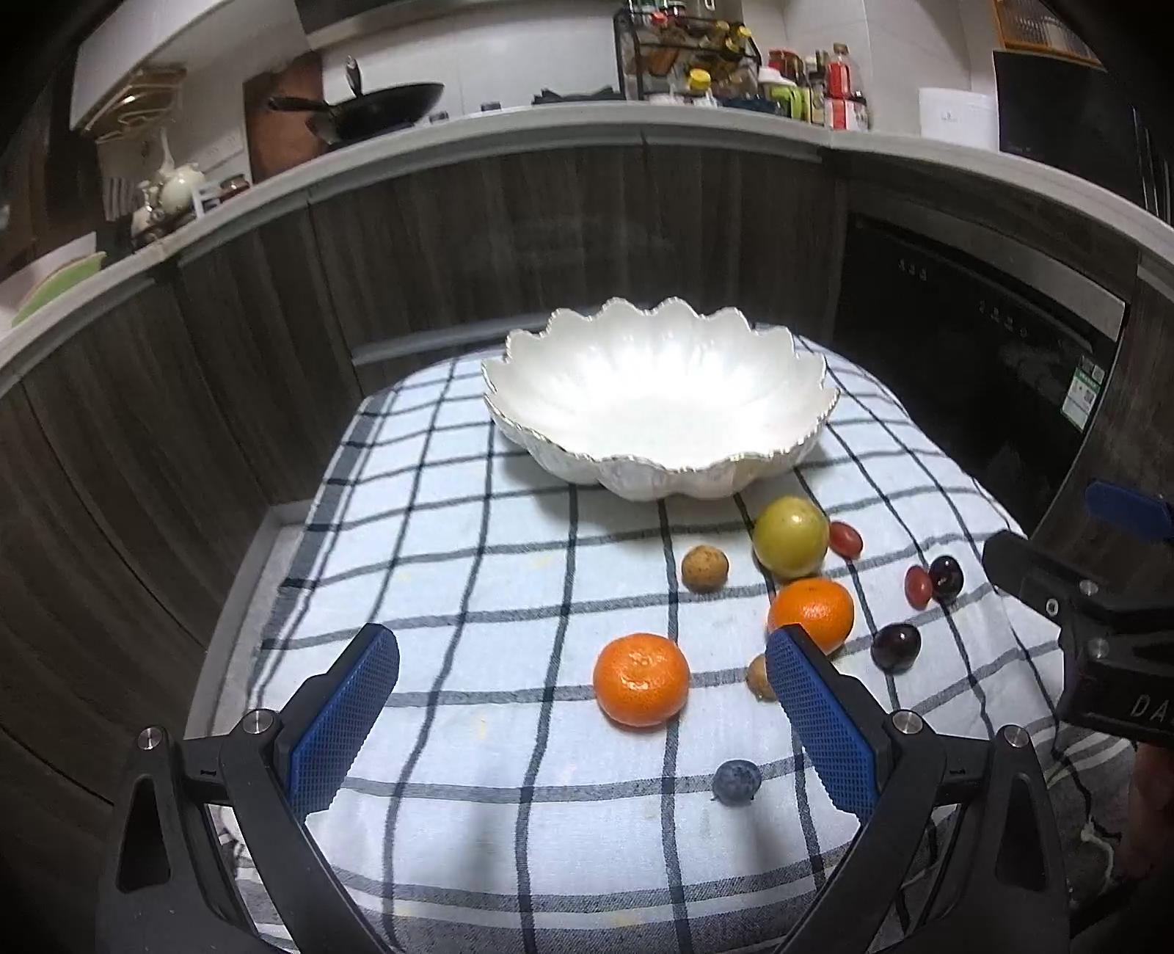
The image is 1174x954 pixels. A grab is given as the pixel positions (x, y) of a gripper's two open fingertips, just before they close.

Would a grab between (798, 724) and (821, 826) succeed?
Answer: No

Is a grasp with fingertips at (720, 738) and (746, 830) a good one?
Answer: Yes

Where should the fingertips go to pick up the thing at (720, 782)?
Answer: [[687, 788], [780, 777]]

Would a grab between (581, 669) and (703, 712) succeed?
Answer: Yes

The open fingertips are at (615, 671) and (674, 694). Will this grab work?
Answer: No

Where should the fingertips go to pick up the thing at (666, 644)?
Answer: [[572, 686], [709, 692]]

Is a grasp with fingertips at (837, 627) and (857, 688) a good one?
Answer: No

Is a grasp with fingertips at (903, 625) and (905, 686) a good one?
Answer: Yes

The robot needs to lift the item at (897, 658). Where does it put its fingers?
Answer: [[834, 642], [944, 659]]

